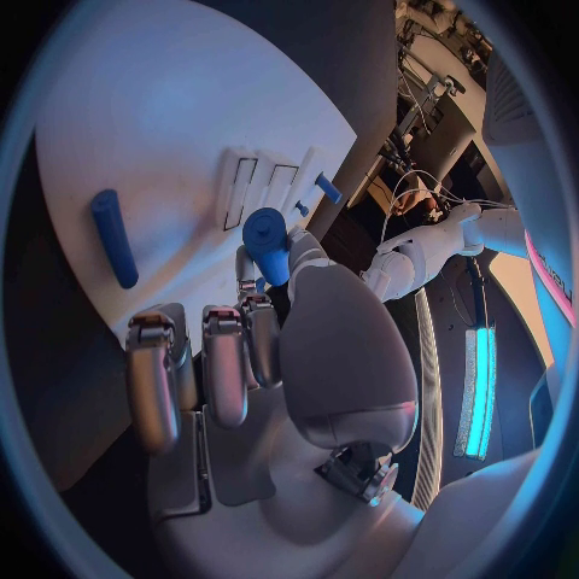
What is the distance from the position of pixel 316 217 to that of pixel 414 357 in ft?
7.709

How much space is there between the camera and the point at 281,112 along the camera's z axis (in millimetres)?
103

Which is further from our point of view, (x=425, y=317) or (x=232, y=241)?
(x=425, y=317)

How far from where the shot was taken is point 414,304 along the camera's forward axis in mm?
2337

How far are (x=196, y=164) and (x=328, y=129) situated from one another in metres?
0.171

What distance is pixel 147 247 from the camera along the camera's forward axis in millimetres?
89

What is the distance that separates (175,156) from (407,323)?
267.6 centimetres

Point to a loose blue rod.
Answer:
(115, 237)

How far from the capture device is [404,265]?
0.916 ft

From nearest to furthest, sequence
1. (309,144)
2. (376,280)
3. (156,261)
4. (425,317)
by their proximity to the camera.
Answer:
(156,261) < (309,144) < (376,280) < (425,317)

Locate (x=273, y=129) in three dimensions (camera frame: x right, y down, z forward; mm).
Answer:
(-10, -106, 110)

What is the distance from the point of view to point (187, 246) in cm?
12.3

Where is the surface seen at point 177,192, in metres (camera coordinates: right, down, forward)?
(-0.070, -0.050, 0.085)

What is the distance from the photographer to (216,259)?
6.77 inches

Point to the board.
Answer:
(182, 109)

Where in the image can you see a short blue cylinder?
(267, 233)

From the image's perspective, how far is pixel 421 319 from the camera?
2114mm

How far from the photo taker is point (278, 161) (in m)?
0.121

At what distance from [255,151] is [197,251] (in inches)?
3.46

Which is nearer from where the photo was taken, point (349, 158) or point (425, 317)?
point (349, 158)
